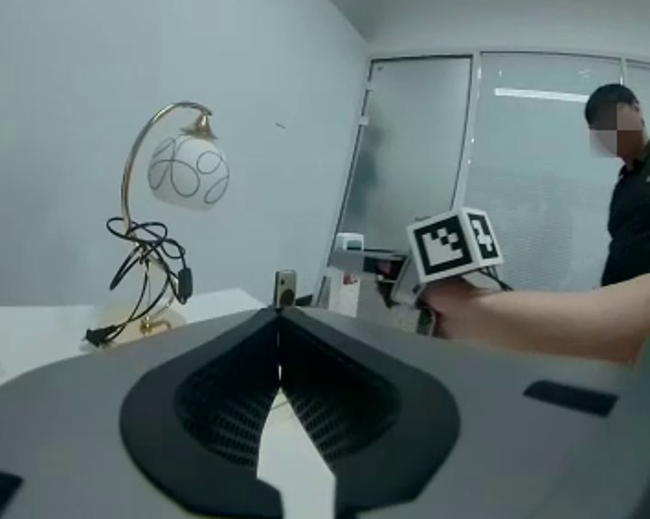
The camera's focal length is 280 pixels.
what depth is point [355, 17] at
194.5 cm
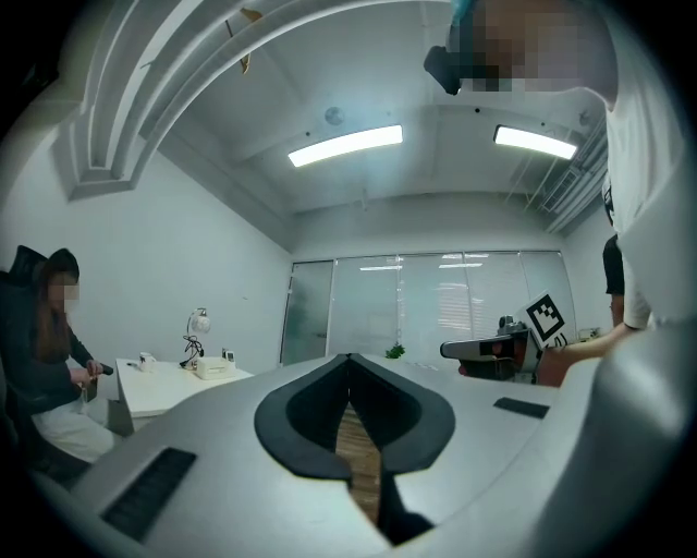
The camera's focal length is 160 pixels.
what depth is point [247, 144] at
161.2 cm
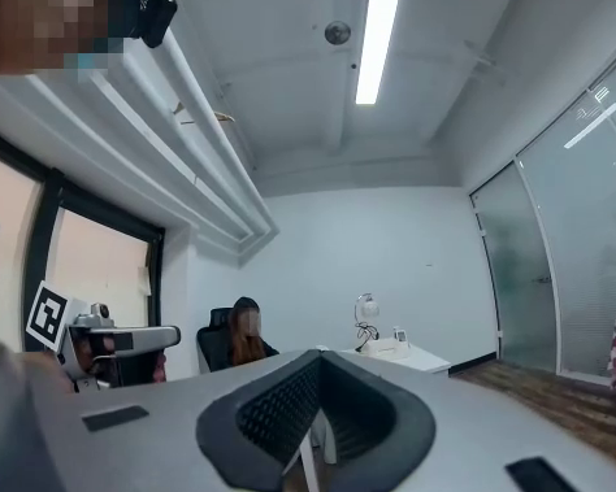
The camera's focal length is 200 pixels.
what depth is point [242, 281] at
231.6 cm
